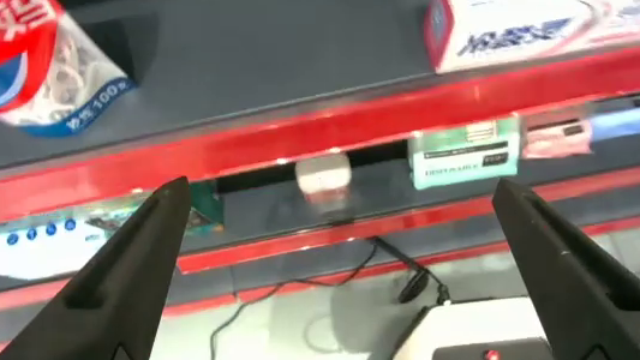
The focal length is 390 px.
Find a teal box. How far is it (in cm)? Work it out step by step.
Pixel: (464, 154)
Endpoints: (411, 162), (519, 145)
Size in pixels = sqrt((519 - 411)^2 + (162 - 145)^2) = 109 px
Actual size: about 18.0 cm
Distance from the camera = focal length * actual size / size in pixels = 390 * 18.0 / 109 = 64.4 cm
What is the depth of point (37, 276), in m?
0.69
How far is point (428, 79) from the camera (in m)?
0.28
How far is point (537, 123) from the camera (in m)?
0.66
